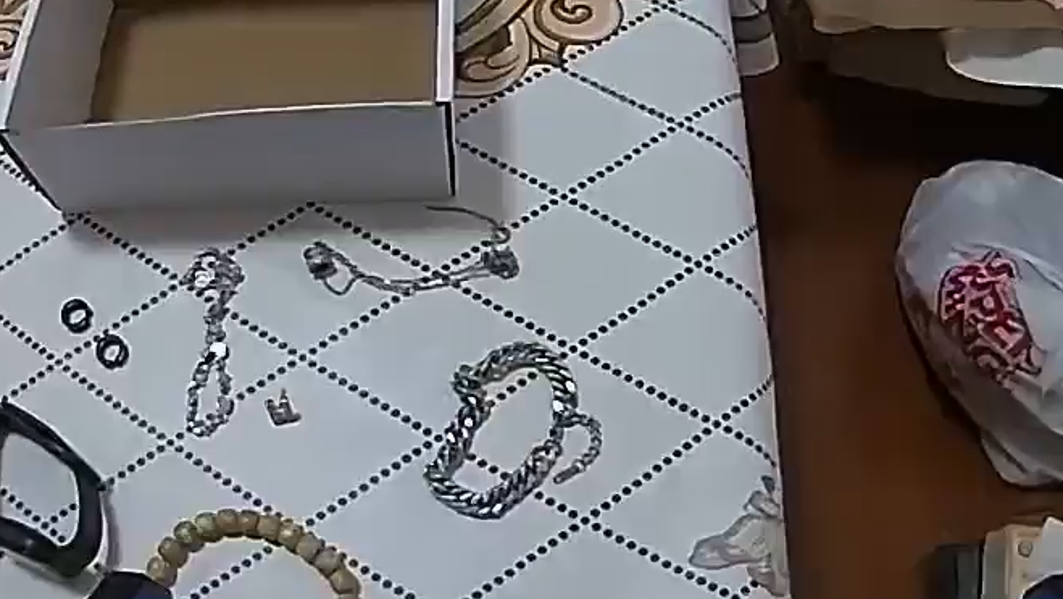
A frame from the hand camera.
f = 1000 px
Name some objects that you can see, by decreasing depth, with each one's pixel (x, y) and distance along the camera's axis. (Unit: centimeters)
silver chain bracelet: [215, 276], 39.5 cm
silver chain bracelet: [473, 383], 38.0 cm

